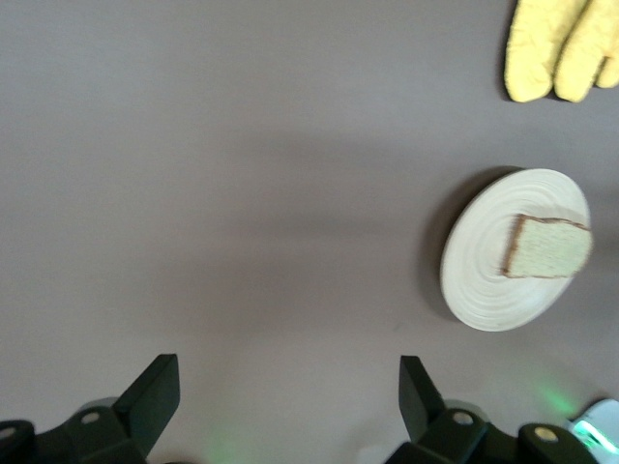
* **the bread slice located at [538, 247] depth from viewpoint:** 26 inches.
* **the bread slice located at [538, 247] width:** 6 inches.
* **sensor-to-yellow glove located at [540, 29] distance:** 21 inches.
